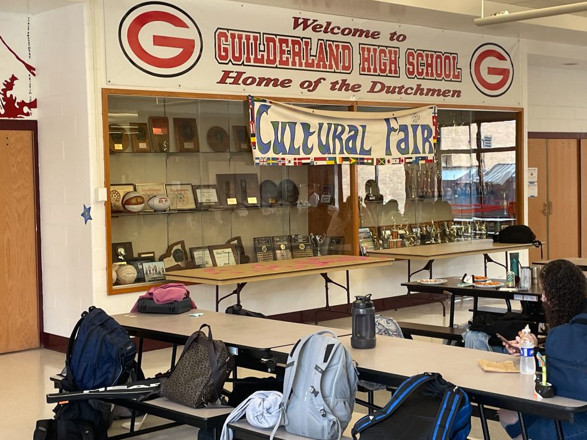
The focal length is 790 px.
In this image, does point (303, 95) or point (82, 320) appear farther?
point (303, 95)

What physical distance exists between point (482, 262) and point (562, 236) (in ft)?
9.05

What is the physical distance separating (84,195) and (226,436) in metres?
3.97

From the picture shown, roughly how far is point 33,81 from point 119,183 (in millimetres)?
1351

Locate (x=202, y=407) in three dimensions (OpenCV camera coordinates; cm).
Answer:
(-43, 89, 378)

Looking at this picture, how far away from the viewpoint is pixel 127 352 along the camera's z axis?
4183 millimetres

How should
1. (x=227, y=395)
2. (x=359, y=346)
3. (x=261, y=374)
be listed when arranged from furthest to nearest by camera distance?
(x=261, y=374), (x=227, y=395), (x=359, y=346)

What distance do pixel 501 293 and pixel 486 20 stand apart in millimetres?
3262

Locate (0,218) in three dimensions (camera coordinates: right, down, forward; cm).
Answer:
(-270, -1, 734)

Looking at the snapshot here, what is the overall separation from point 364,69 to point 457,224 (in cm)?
240

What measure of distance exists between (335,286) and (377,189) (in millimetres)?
1272

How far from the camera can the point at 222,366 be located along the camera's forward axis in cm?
379

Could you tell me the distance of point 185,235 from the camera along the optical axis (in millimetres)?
7564

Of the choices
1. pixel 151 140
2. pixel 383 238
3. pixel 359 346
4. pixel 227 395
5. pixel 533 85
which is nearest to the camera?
pixel 359 346

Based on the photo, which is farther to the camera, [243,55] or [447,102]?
[447,102]

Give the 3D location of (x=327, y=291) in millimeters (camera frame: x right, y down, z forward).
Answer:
(346, 734, 8185)

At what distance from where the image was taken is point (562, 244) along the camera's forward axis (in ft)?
40.3

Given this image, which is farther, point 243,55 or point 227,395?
point 243,55

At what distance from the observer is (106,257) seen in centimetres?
694

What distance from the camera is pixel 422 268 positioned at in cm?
914

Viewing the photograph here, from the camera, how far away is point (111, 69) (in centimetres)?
687

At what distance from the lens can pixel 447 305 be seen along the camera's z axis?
935cm

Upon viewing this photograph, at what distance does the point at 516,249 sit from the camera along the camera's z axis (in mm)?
8948
